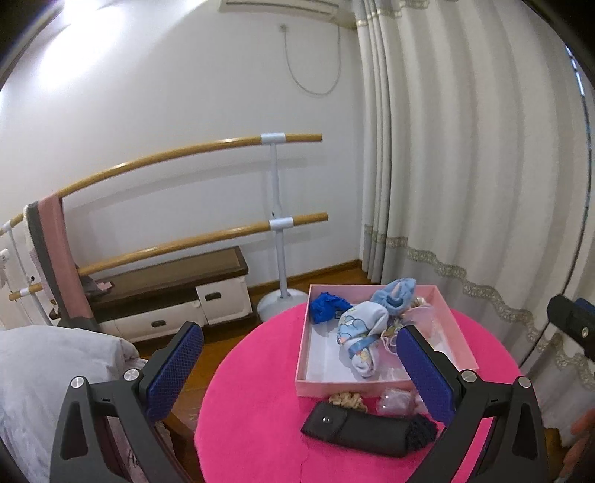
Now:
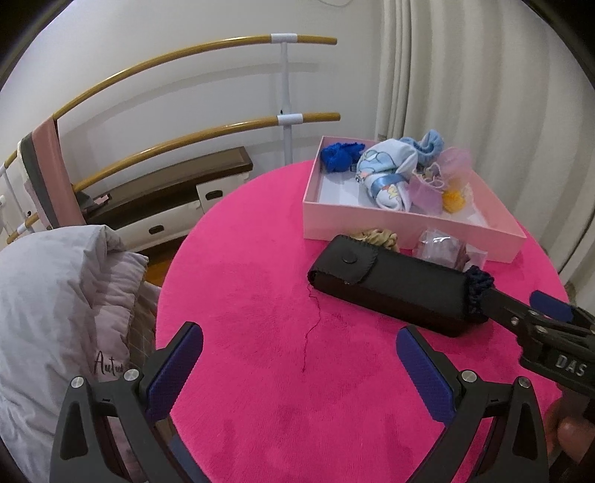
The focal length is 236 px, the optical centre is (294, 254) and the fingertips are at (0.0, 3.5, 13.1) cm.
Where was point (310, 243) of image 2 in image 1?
[302, 400]
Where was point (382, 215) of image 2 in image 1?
[353, 384]
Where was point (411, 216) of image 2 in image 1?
[373, 383]
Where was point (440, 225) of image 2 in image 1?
[396, 384]
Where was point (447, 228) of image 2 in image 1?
[402, 385]
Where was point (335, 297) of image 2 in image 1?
[320, 440]
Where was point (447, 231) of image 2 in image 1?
[402, 388]
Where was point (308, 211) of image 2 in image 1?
[298, 384]
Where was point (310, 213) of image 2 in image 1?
[300, 385]
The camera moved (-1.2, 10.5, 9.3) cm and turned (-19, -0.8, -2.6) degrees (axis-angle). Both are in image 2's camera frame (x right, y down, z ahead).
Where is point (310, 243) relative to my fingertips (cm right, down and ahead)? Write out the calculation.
Match in image 1: (302, 400)
Lens distortion: too large to triangulate
Estimated depth ≈ 27.8 cm
Right of the camera = (x - centre x) × depth / focal length = (310 - 294) × 27.8 / 236 = 1.9 cm
Down from the camera = (y - centre y) × depth / focal length = (243 - 254) × 27.8 / 236 = -1.3 cm
Offset = (right, down, depth) - fingertips = (1.9, -1.3, 27.8) - (0.0, 3.5, 13.1) = (1.9, -4.8, 14.7) cm
Between the fingers? no
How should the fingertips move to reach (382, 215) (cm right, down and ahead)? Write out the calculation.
Match in image 1: (353, 384)
Lens distortion: too large to triangulate
Estimated depth ≈ 24.1 cm
Right of the camera ≈ 9.5 cm
Down from the camera ≈ -4.2 cm
Offset = (right, down, depth) - fingertips = (9.5, -4.2, 24.1) - (0.0, 3.5, 13.1) = (9.5, -7.7, 11.0) cm
Between the fingers? no
